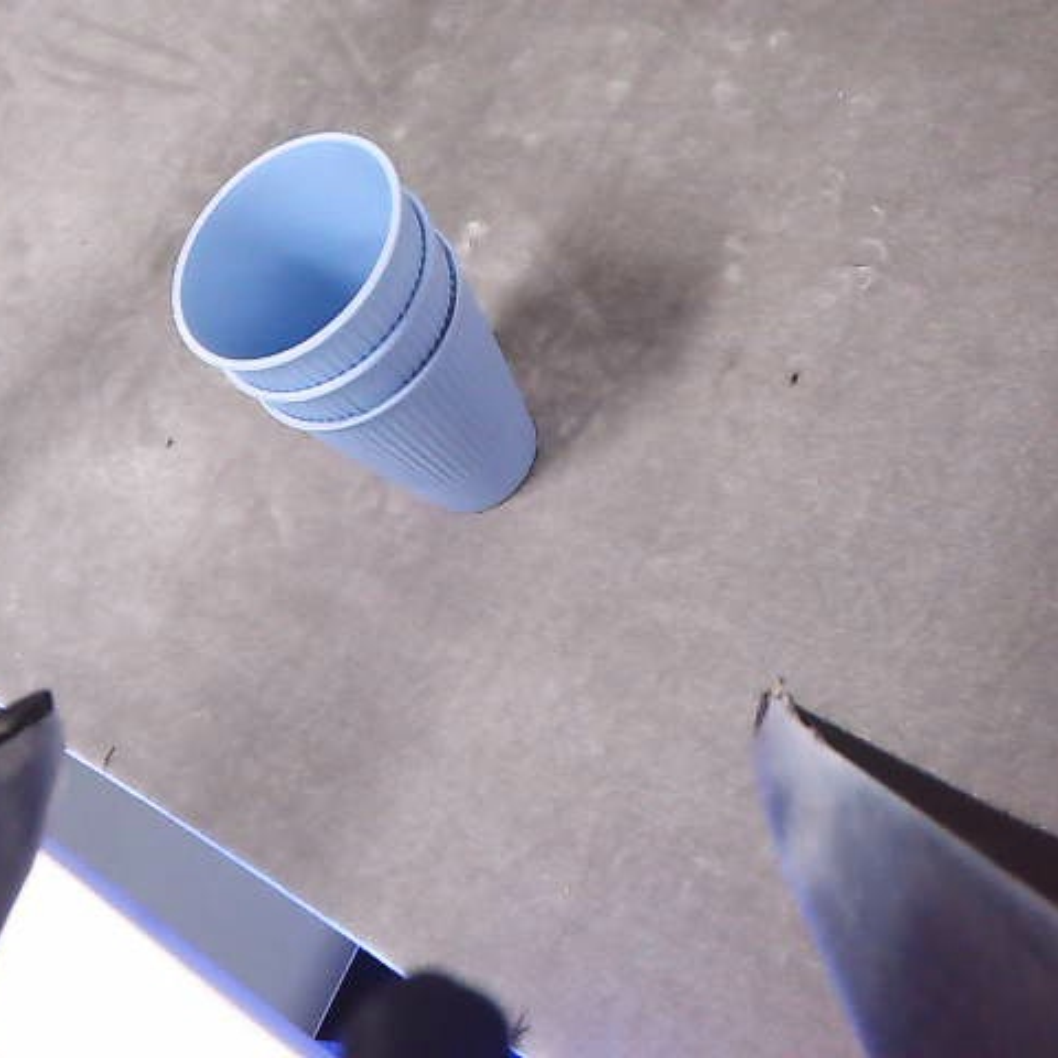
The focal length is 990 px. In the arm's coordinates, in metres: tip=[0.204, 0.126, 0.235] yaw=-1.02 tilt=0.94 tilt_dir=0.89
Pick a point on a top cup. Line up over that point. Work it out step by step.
Top cup: at (298, 263)
Going straight down, the gripper lands at: (700, 924)
Gap right in the picture ~ -0.089 m
Gap up in the picture ~ 0.200 m
Picture right, in the arm's axes = (cos(yaw), sin(yaw)) = (cos(-1.02), sin(-1.02)) = (0.523, -0.852)
Picture up, in the arm's axes = (-sin(yaw), cos(yaw)) = (0.852, 0.523)
Move = gap right * picture right + gap up * picture up = -0.089 * (0.523, -0.852) + 0.200 * (0.852, 0.523) = (0.124, 0.180) m
New position = tip + move = (0.204, 0.126) + (0.124, 0.180) = (0.328, 0.306) m
Length of the move = sqrt(0.124**2 + 0.180**2) = 0.219 m
Lined up already (within 0.02 m)? 0.219 >= 0.02, so no
